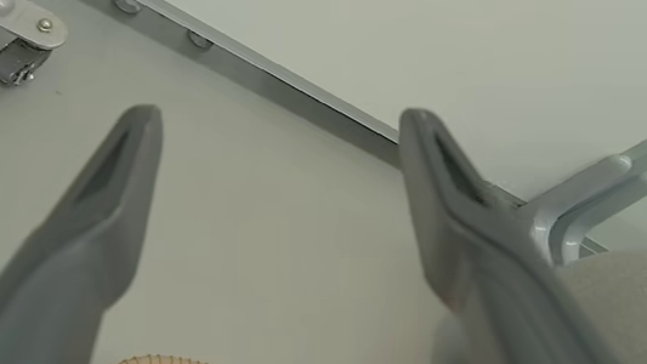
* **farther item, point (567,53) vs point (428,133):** Point (567,53)
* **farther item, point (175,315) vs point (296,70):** Point (296,70)
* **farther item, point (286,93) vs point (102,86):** Point (286,93)
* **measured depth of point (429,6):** 65.6cm
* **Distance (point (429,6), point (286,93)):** 26.1cm
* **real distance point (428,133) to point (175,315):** 52.3cm
